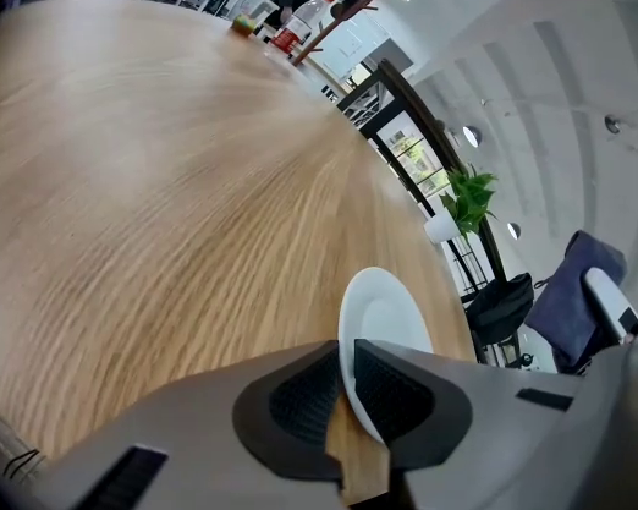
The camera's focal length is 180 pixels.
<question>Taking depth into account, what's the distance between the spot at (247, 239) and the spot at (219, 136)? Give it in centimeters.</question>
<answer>9.2 centimeters</answer>
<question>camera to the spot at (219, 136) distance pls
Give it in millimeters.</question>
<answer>124 millimeters</answer>
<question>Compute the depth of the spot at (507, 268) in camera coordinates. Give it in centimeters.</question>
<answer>410.9 centimeters</answer>
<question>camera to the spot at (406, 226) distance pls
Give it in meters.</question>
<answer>0.380 meters</answer>
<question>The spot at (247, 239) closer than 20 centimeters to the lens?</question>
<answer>Yes</answer>
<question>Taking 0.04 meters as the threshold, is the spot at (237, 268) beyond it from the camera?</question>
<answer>Yes</answer>
